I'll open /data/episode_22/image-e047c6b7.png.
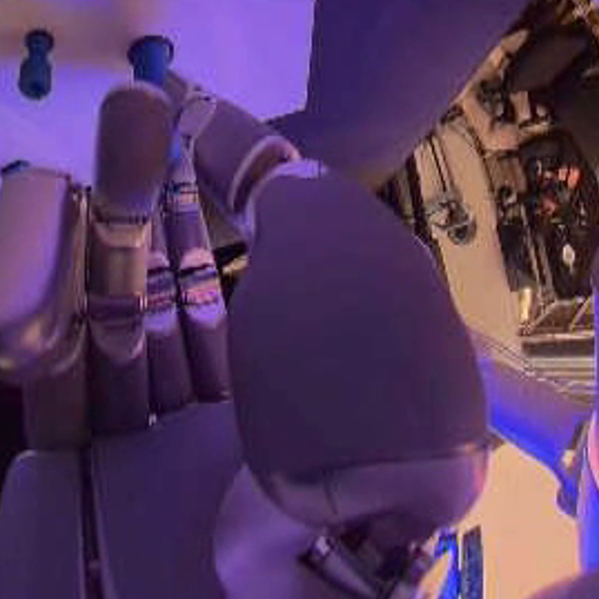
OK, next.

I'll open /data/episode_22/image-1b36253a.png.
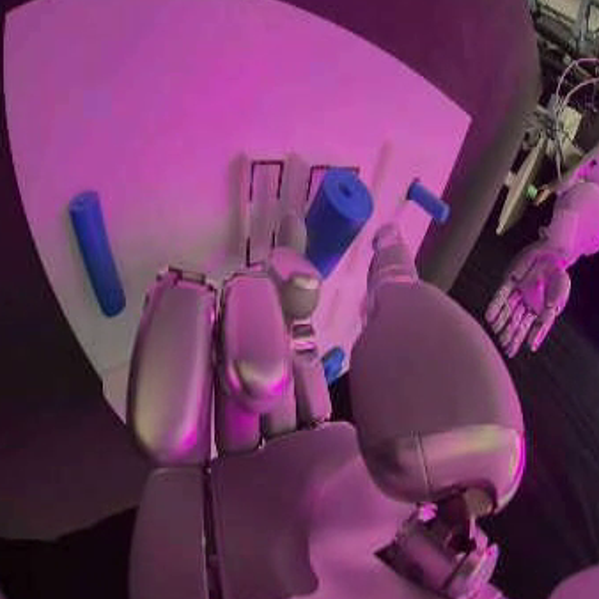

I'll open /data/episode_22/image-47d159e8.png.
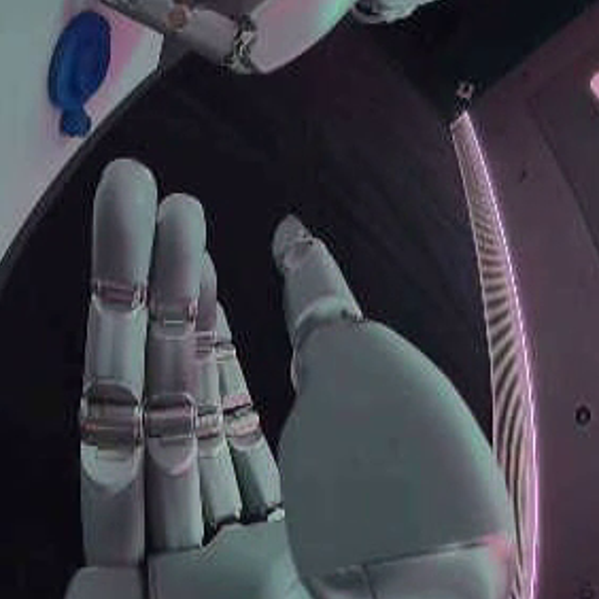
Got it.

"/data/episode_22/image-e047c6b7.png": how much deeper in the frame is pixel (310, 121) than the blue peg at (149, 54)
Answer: Roughly 13.9 centimetres
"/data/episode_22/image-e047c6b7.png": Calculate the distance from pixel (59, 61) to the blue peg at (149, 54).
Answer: Roughly 4.4 centimetres
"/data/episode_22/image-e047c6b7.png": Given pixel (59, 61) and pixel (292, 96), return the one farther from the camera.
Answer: Pixel (292, 96)
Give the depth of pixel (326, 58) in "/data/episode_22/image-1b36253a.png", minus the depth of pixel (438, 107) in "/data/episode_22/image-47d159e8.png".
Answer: -194.1 centimetres
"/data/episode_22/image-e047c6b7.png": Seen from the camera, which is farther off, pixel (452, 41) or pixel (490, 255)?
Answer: Pixel (490, 255)
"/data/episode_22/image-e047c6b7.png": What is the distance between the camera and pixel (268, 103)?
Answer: Roughly 18.4 centimetres
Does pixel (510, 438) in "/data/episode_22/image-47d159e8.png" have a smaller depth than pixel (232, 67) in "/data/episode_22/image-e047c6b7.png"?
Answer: No
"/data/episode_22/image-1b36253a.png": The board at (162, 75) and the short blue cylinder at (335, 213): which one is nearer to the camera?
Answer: The board
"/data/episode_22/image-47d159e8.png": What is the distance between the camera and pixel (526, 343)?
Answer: Roughly 117.2 centimetres
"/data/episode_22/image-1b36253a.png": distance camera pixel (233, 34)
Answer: Roughly 7.2 centimetres
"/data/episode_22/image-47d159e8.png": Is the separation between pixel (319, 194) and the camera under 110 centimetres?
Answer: Yes
